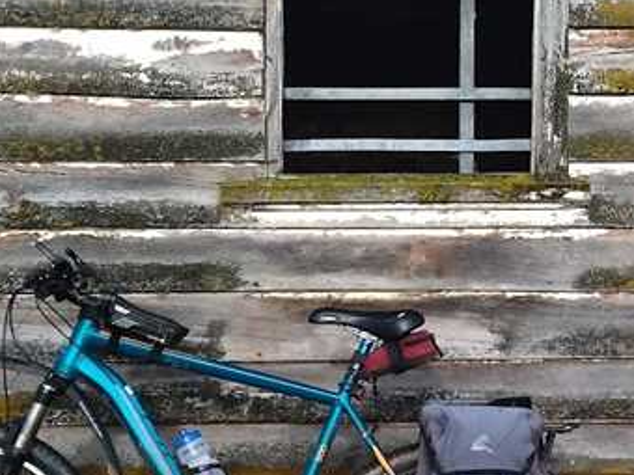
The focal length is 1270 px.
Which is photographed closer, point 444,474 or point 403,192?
point 444,474

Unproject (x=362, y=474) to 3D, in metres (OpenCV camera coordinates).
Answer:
(0.14, 0.70, 3.79)

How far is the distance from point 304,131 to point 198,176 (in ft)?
8.73

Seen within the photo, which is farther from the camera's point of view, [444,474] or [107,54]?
[107,54]

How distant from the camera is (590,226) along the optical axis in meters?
4.16

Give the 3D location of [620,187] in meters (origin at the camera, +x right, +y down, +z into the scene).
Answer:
(1.00, -0.17, 4.13)

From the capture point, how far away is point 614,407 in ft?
13.6

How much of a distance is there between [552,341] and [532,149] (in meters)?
0.65

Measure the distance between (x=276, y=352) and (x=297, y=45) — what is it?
9.86 ft

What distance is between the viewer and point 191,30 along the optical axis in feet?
14.0

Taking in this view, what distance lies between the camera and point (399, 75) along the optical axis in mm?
7181

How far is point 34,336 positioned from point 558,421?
1740 mm

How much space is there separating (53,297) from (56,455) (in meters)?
0.48

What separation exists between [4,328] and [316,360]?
1.01 meters

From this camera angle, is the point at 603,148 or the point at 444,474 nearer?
the point at 444,474

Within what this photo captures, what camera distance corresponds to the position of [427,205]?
13.8ft

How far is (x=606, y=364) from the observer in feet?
13.6

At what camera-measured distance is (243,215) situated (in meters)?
4.26

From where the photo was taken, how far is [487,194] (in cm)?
417

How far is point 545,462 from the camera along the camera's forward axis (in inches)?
142

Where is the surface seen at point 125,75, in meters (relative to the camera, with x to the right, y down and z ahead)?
(-0.61, -0.53, 4.28)
